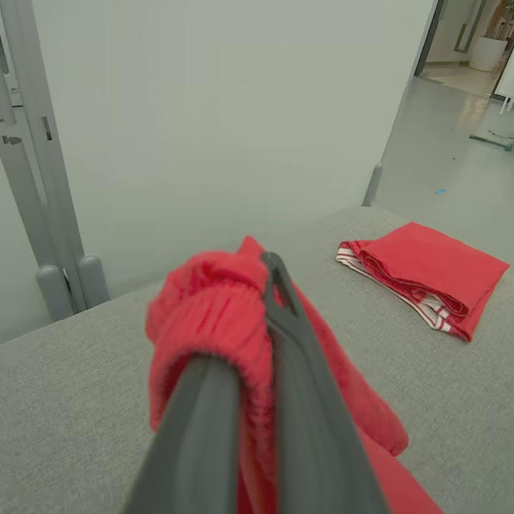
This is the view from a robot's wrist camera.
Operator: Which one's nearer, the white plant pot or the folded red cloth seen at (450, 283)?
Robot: folded red cloth
